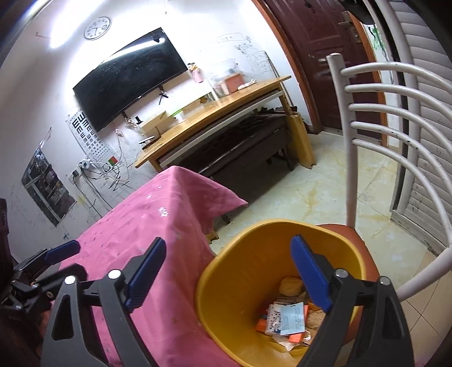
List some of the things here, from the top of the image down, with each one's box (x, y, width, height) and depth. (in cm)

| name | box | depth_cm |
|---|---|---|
| black flat-screen television | [73, 28, 114, 103] | 105.7 |
| pink bottle | [188, 63, 16, 20] | 127.2 |
| eye chart poster | [67, 110, 51, 55] | 124.9 |
| pink tablecloth | [61, 167, 185, 200] | 27.8 |
| yellow plastic bin | [196, 219, 169, 148] | 31.5 |

